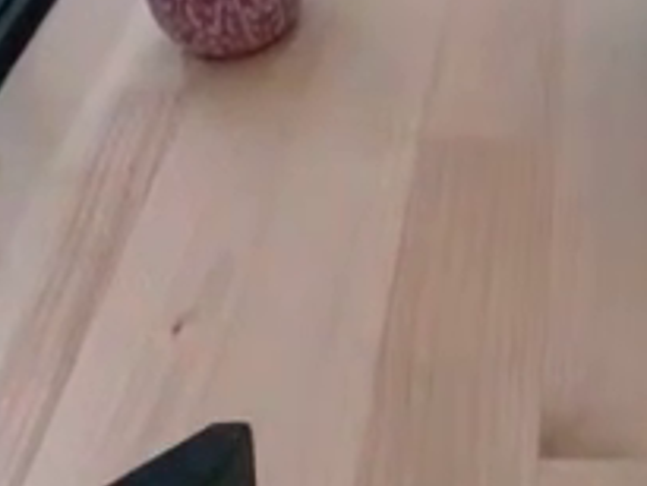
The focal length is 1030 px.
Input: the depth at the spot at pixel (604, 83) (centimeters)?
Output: about 34.6 cm
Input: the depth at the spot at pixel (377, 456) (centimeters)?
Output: about 26.0 cm
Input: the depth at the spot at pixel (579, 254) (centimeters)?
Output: about 29.3 cm
